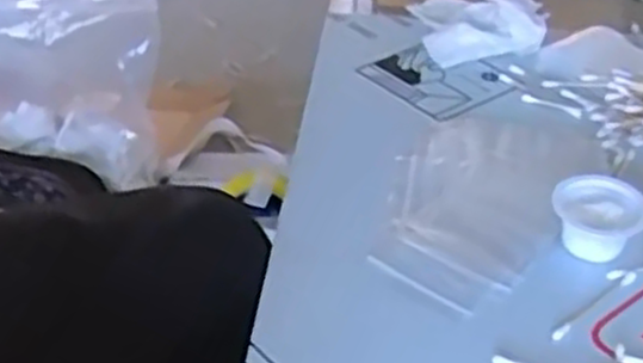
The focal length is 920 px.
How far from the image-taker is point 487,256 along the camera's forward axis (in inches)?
20.36

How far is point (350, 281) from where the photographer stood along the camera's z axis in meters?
0.511

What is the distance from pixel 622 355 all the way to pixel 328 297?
0.510 ft

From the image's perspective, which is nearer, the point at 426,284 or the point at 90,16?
the point at 426,284

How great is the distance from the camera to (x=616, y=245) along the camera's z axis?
0.517m

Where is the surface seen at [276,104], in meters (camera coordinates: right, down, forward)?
(-0.071, -0.121, 1.457)

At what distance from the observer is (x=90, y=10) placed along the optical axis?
102.3cm

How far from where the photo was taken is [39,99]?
113.8 cm

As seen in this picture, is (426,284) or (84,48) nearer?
(426,284)

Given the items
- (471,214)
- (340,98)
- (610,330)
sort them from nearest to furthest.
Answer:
(610,330) → (471,214) → (340,98)

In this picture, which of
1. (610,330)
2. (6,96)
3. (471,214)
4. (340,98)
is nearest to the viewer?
(610,330)

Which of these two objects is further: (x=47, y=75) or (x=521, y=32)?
(x=47, y=75)

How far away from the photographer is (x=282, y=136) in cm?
143.3

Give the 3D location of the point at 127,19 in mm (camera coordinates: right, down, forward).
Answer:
(-213, -177, 1022)

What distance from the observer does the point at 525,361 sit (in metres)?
0.461

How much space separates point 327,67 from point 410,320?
0.274 m

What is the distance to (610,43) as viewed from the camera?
27.91 inches

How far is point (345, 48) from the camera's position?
0.731 metres

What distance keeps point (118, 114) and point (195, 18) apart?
0.653 m

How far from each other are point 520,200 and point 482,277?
0.253 ft

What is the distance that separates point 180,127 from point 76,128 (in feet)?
1.195

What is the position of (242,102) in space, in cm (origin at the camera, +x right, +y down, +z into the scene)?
(-12.7, -12.9, 150.1)

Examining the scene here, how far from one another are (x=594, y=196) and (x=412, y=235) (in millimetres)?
109
